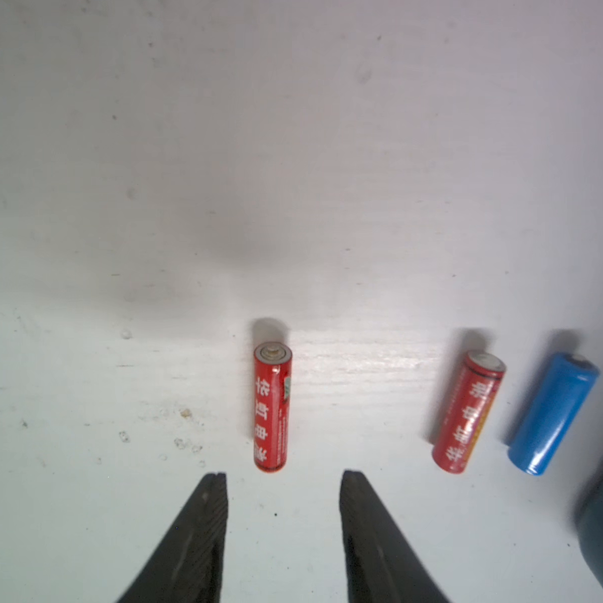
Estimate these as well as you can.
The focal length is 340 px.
Where is the red battery seen at (481, 371) relative to my fingertips, in my own frame (cm)?
I'd say 6.7 centimetres to the right, 1.3 centimetres up and 3.2 centimetres forward.
If the gripper moves 2 centimetres in the direction it points, is it still short of the blue cylindrical battery seen at (571, 373), or not?
yes
can u tell if the blue cylindrical battery seen at (571, 373) is left or right of gripper
The blue cylindrical battery seen at (571, 373)? right.
Up-down offset from the TCP line to the blue cylindrical battery seen at (571, 373), per the wrist camera (cm)?
Offset is 1.1 centimetres up.
